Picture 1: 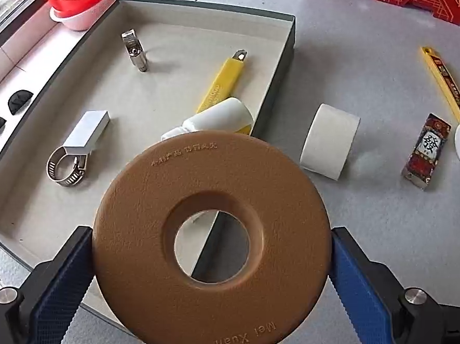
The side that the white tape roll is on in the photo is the right.
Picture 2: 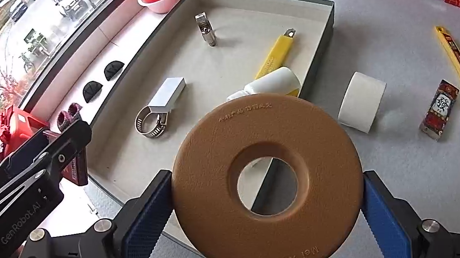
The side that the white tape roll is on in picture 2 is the right.
